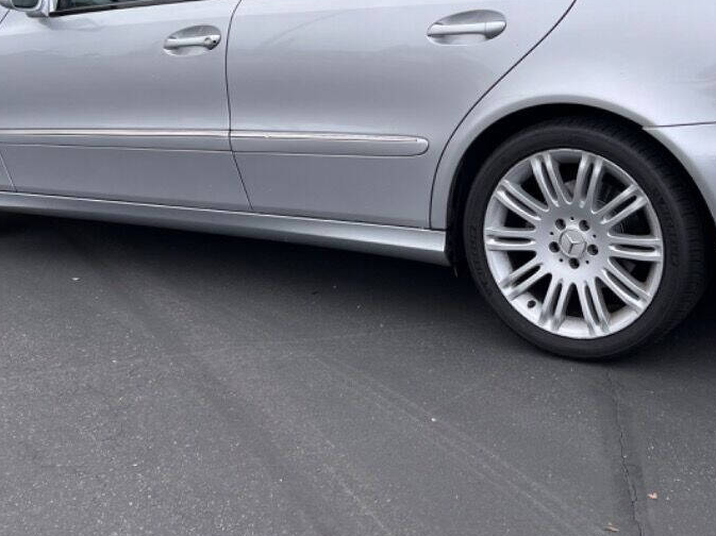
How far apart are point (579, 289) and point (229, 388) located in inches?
43.3

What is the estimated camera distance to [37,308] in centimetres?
403

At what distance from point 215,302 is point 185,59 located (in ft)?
2.98

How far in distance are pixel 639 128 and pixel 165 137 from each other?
177cm

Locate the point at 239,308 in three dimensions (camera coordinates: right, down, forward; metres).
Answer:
(-0.42, 0.14, 3.88)

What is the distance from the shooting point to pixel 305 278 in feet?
13.6

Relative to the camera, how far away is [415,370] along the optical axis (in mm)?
3280

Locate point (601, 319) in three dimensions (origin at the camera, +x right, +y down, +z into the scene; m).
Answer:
(0.73, 0.16, 3.10)

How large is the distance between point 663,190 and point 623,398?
62 cm

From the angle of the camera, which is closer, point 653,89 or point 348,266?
point 653,89

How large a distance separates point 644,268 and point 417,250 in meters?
0.74

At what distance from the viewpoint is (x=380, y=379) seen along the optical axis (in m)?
3.24

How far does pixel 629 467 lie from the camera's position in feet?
8.68

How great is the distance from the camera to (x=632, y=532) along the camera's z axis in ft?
7.83

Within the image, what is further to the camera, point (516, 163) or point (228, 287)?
point (228, 287)

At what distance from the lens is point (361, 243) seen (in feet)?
11.5

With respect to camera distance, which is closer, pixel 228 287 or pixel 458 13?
pixel 458 13

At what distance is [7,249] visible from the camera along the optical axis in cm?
481

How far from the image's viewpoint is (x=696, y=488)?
2.53 meters

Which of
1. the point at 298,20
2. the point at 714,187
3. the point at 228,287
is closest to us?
the point at 714,187

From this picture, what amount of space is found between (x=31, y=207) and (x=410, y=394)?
2064mm

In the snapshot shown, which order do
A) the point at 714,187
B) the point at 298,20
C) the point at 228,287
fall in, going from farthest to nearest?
the point at 228,287, the point at 298,20, the point at 714,187

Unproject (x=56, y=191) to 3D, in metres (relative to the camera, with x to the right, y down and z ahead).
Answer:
(-1.19, -0.31, 4.29)
